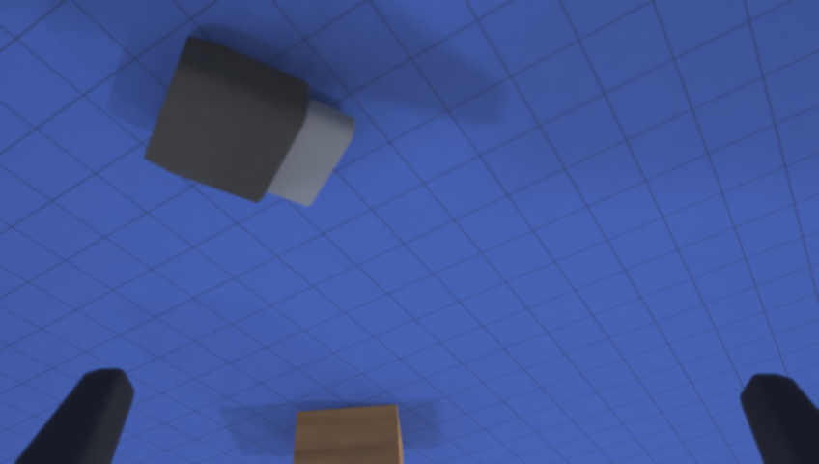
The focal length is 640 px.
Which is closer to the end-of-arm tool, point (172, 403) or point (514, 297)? point (514, 297)
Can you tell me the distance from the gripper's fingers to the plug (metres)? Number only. 0.057
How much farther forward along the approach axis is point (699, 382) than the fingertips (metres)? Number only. 0.064
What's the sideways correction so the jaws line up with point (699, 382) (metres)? right 0.094
